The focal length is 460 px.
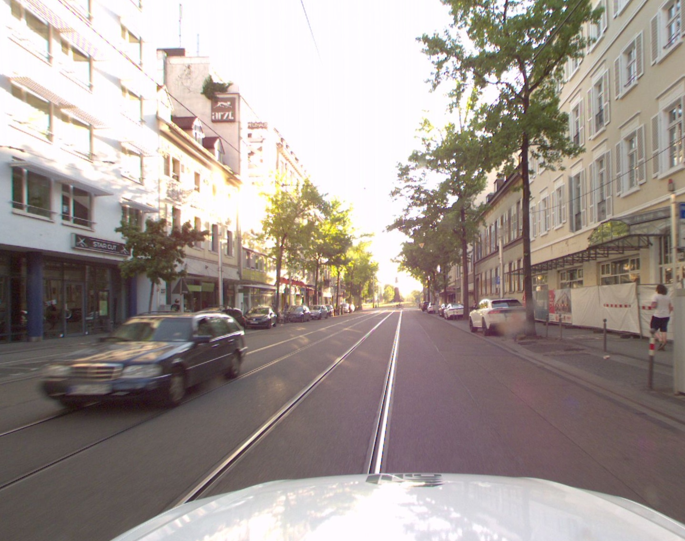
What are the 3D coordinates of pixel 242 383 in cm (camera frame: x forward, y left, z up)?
(890, 181, -212)

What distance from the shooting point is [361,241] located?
2857 inches

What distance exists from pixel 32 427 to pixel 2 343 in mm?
15576

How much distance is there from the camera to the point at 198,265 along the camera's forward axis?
3266cm

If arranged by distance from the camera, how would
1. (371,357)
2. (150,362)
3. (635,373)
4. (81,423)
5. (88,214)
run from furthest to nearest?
(88,214), (371,357), (635,373), (150,362), (81,423)

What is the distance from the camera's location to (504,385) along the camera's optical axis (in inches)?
321

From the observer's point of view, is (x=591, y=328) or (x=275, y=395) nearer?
(x=275, y=395)

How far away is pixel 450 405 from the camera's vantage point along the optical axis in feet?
21.6

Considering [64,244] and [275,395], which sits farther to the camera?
[64,244]

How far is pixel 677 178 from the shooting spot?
14.2 meters

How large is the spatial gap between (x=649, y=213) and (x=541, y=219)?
1585cm

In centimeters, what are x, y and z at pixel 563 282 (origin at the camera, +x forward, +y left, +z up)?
(2572, -1305, -69)

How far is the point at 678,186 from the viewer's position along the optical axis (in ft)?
46.5

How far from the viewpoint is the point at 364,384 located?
8515mm

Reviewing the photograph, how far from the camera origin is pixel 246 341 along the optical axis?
34.6 ft

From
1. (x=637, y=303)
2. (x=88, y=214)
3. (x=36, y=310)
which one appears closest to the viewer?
(x=637, y=303)

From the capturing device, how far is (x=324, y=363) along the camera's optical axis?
1159 cm

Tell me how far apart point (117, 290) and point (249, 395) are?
21940 mm

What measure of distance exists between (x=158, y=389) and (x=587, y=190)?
2134 cm

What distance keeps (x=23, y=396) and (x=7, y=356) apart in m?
8.14

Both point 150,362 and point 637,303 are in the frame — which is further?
point 637,303

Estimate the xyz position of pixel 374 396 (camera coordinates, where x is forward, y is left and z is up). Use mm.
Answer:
(7442, -558, -2040)

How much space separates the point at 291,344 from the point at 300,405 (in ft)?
35.7
